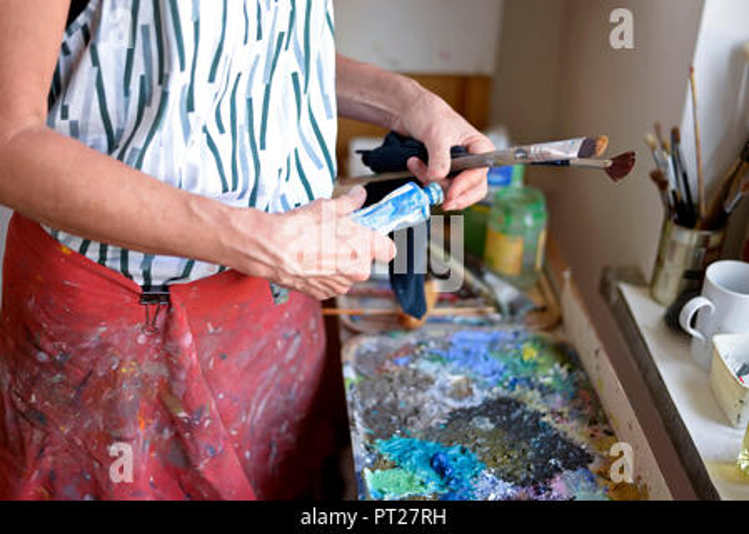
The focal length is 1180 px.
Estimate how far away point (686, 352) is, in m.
1.271
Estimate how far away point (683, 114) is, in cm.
127.0
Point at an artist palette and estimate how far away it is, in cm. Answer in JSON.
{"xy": [474, 418], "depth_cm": 127.1}
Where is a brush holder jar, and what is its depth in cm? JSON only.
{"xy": [683, 261], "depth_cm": 129.7}
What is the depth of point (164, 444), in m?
1.220
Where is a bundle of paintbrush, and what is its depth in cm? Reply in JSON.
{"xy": [517, 156], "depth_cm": 111.3}
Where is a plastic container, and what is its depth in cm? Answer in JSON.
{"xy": [517, 236], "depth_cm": 151.3}
